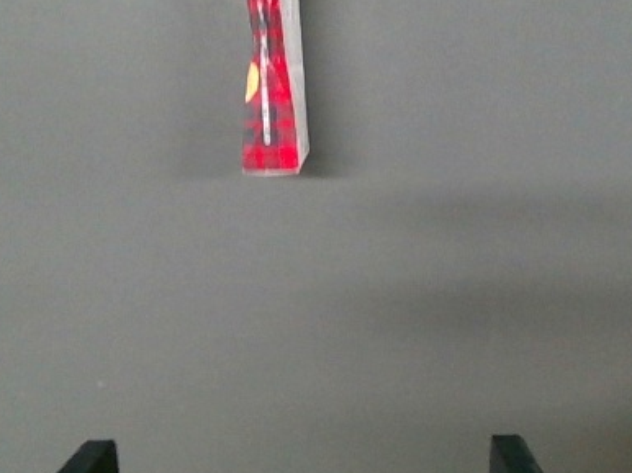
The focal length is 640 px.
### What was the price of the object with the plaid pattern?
The photo cannot show that.

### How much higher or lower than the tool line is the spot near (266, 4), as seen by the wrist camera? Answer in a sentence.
Offset is 16.2 cm up.

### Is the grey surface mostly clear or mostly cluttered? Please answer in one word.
Clear

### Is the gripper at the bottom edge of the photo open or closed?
It is open.

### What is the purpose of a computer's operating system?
An operating system manages the computer's hardware and provides services that allow other programs to run.

